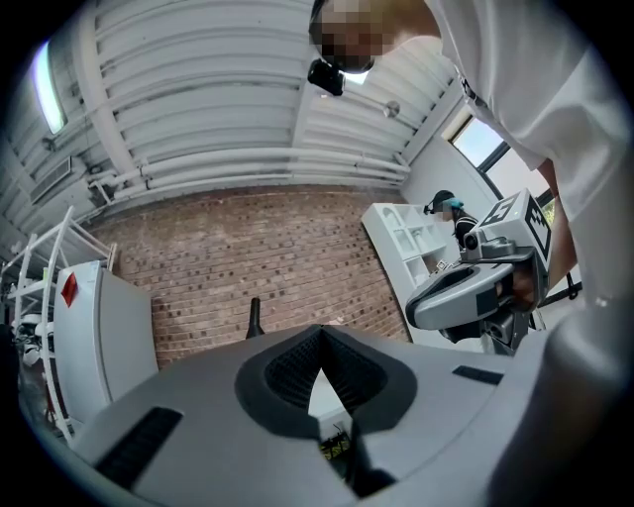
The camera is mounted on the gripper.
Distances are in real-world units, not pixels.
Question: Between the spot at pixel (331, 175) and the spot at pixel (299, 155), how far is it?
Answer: About 1.8 feet.

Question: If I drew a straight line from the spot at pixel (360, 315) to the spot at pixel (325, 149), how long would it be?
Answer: About 6.8 feet.

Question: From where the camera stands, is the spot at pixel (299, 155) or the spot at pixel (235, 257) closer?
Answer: The spot at pixel (235, 257).

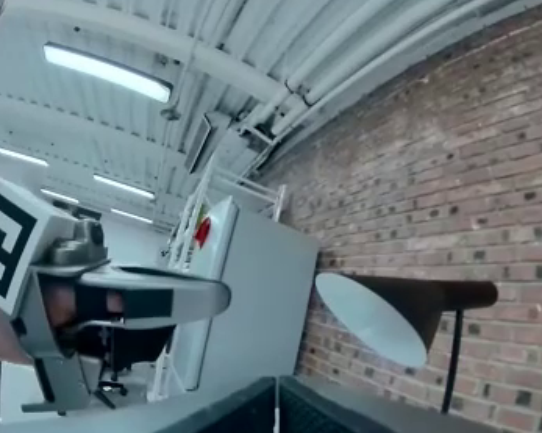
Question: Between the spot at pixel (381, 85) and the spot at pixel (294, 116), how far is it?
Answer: About 2.1 feet.

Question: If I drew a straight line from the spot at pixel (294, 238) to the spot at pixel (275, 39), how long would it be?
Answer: About 4.7 feet.

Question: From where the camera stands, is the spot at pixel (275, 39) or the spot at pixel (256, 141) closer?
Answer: The spot at pixel (275, 39).

